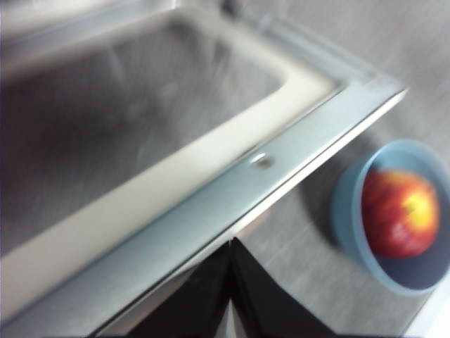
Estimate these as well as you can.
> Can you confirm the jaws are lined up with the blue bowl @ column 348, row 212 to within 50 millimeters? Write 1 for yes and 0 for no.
0
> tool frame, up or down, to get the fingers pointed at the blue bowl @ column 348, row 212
down
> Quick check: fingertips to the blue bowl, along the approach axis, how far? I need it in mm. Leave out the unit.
122
